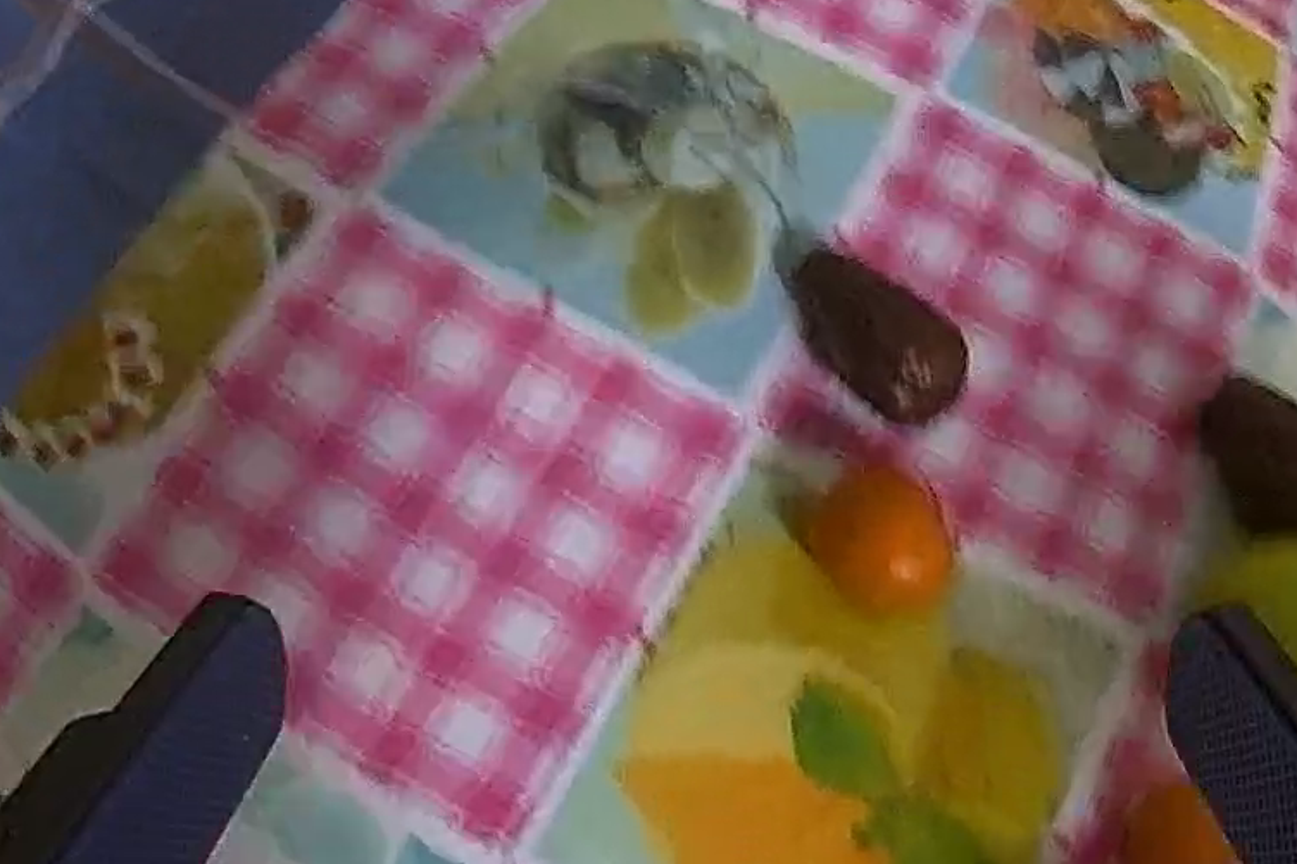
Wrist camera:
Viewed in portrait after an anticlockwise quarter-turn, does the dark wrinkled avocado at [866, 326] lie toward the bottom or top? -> top
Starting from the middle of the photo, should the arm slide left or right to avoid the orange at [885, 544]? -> left
